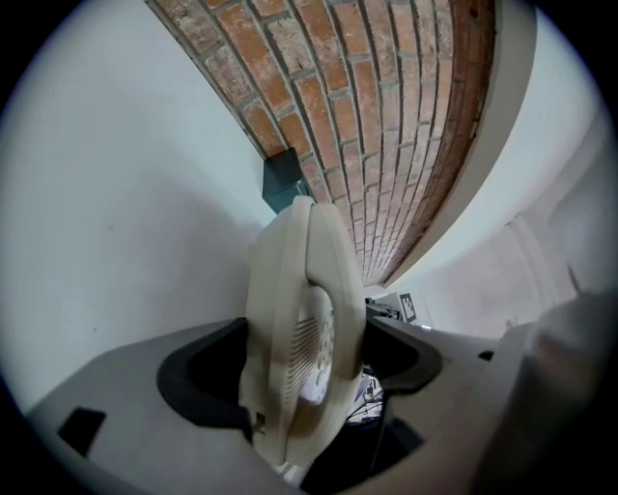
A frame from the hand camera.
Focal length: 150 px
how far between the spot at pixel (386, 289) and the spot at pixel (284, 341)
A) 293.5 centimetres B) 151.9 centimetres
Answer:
A
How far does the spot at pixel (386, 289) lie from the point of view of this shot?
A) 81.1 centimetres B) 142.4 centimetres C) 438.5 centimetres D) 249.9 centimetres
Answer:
D
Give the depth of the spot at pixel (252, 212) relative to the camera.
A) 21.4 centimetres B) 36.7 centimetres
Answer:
A
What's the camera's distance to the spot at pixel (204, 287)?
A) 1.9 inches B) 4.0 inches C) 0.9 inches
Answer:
B
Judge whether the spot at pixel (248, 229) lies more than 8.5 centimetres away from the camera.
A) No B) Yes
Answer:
B
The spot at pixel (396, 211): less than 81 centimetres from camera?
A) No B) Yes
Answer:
B
